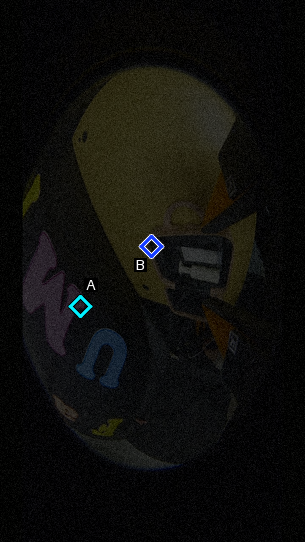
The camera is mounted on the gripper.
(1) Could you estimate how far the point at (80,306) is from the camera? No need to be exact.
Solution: 39 cm
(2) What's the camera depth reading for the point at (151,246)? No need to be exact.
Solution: 43 cm
